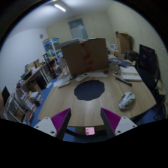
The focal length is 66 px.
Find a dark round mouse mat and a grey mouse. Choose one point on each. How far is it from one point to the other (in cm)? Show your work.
Dark round mouse mat: pixel (89, 90), depth ~ 44.3 cm
Grey mouse: pixel (127, 100), depth ~ 25.8 cm
Gap across the image ~ 17.7 cm
Depth gap = 44.3 - 25.8 = 18.5 cm
Total distance = sqrt(gap across the image**2 + depth gap**2) = sqrt(17.7**2 + 18.5**2) = 25.6 cm
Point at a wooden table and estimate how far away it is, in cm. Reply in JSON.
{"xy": [71, 103], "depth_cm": 38.6}
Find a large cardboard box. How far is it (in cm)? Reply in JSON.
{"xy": [87, 57], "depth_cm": 57.3}
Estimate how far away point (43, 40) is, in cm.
242.3
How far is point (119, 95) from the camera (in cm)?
34.0
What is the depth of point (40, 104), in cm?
144.1
